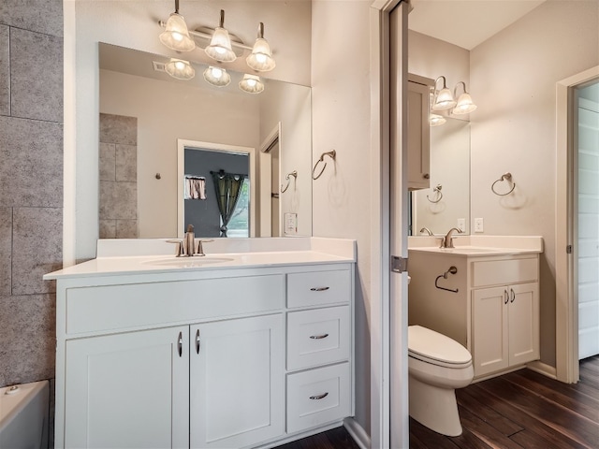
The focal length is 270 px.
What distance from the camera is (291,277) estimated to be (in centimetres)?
117

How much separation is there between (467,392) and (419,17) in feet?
8.76

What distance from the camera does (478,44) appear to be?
7.73 ft

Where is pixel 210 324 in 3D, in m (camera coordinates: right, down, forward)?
(-0.34, 0.38, 1.04)

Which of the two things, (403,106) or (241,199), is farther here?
(241,199)

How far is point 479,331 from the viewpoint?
166 centimetres

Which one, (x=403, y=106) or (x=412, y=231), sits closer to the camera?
(x=403, y=106)

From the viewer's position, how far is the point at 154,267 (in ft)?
3.31

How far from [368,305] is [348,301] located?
97mm

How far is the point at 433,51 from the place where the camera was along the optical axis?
2275 mm

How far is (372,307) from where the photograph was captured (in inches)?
46.1

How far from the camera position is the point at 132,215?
56.5 inches

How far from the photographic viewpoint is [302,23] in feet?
5.83

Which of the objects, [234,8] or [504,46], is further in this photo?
[504,46]

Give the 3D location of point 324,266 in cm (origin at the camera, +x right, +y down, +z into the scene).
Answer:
(11, 19, 124)

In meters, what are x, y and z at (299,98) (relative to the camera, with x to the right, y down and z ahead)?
(0.00, -0.84, 1.80)

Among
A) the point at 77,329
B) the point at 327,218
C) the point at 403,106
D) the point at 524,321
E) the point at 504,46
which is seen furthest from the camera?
the point at 504,46

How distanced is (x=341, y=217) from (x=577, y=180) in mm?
1698

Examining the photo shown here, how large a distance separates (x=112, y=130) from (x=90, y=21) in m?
0.54

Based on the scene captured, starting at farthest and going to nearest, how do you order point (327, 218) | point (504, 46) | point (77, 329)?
point (504, 46) > point (327, 218) > point (77, 329)

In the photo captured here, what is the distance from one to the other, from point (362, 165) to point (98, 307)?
3.82 ft

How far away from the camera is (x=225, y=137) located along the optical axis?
164 cm

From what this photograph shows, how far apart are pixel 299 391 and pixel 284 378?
0.32ft
